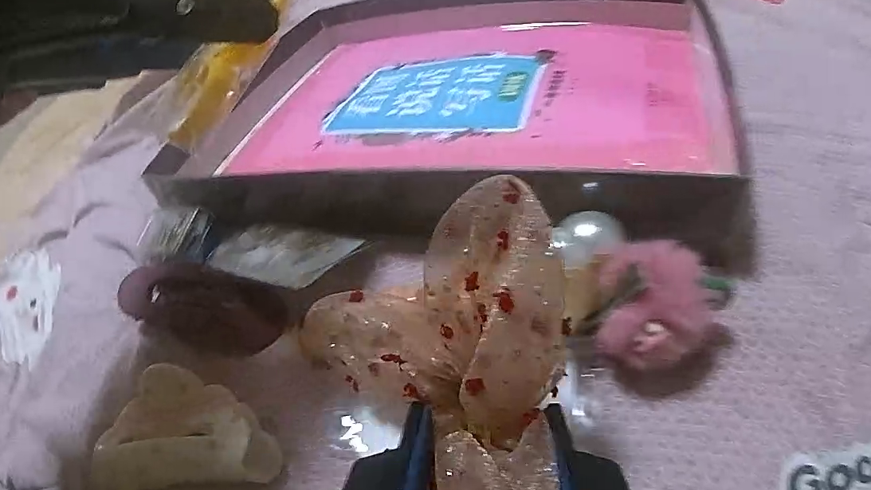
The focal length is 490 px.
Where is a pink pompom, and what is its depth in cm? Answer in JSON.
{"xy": [668, 323], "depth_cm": 13.3}
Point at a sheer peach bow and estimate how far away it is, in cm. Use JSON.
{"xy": [473, 344], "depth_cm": 12.0}
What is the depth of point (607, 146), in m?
0.218
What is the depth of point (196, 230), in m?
0.221
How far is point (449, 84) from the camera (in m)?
0.276
